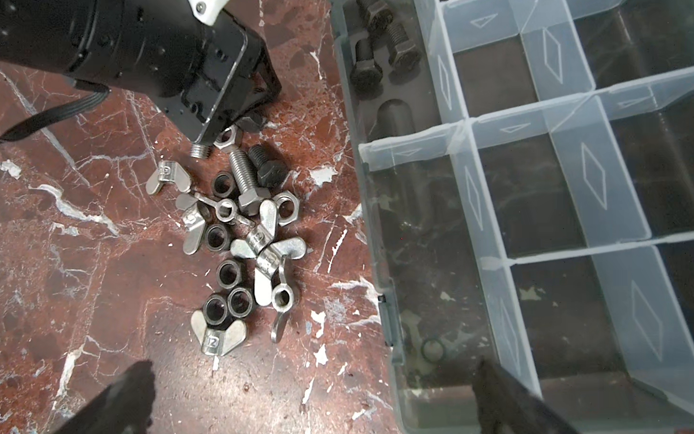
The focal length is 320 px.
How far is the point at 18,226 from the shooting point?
28.8 centimetres

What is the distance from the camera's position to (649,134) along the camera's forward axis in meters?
0.225

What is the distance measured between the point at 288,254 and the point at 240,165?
77mm

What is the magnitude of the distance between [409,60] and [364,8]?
0.183 ft

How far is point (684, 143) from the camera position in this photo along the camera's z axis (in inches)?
8.53

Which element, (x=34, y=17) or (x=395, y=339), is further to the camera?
(x=395, y=339)

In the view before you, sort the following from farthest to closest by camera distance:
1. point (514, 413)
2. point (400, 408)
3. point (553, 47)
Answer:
point (553, 47) → point (400, 408) → point (514, 413)

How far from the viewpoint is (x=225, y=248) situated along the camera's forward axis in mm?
247

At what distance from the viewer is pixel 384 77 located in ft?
0.838

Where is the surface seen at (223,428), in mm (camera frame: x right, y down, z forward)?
(-92, 145, 240)

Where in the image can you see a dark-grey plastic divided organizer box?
(380, 222)

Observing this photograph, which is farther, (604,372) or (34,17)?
(604,372)

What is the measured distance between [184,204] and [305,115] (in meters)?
0.124

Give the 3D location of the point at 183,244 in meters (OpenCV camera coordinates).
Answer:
(-0.130, 0.020, 0.245)

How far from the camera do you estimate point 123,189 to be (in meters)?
0.277

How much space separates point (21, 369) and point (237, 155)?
27.0 centimetres

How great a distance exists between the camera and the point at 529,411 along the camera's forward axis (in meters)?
0.080

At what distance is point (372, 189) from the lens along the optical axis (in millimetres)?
245
